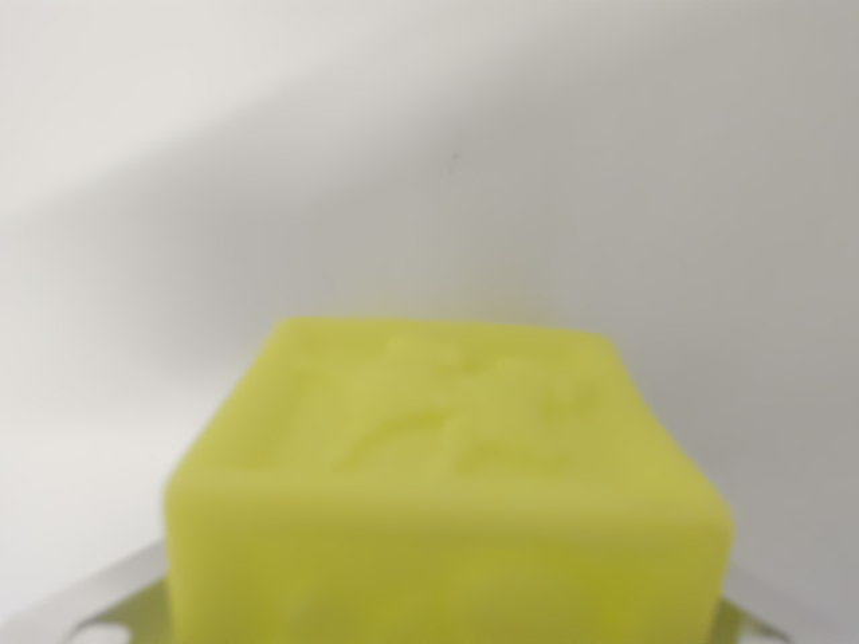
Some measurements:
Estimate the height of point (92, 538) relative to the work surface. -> 0 millimeters
